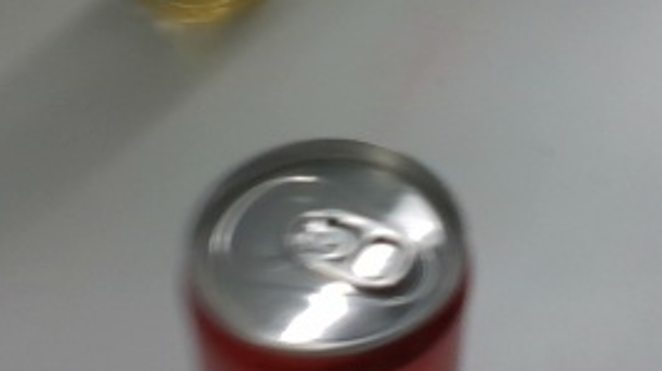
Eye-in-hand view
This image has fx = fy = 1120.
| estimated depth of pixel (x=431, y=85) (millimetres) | 405 |
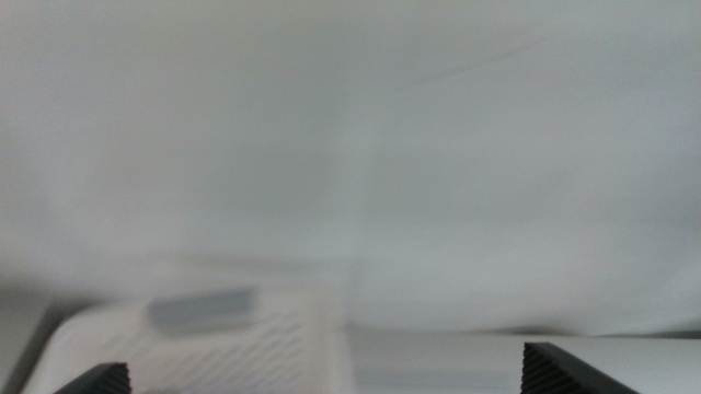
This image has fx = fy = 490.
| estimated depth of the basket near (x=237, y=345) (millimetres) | 410 |
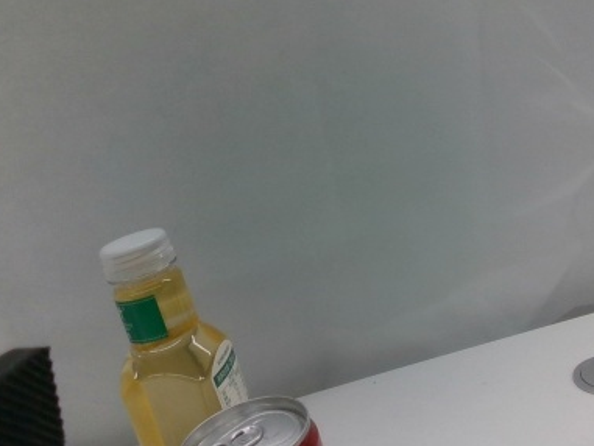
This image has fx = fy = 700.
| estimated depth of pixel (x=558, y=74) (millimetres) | 609 |
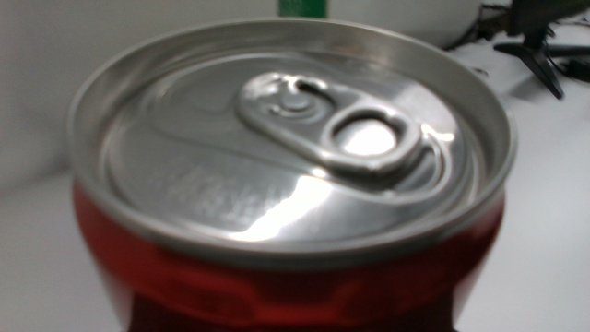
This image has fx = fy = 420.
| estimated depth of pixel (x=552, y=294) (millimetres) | 243 |
